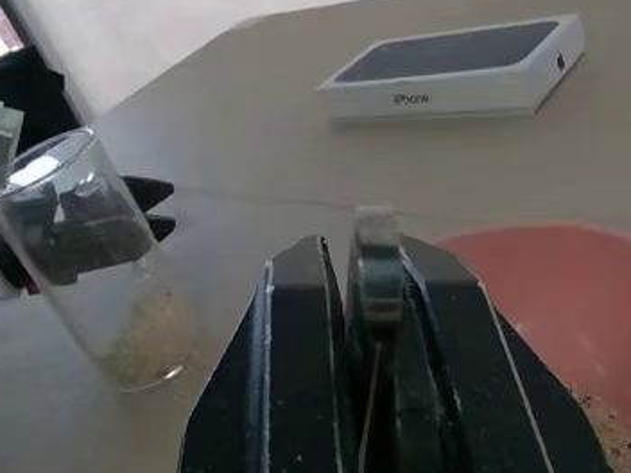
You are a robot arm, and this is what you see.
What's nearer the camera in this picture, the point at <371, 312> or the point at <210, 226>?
the point at <371, 312>
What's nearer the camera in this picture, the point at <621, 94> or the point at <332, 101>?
the point at <621, 94>
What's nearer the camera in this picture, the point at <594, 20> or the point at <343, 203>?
the point at <343, 203>
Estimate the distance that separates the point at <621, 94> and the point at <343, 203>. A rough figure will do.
about 183 mm
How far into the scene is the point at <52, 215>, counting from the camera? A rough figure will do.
about 337 mm
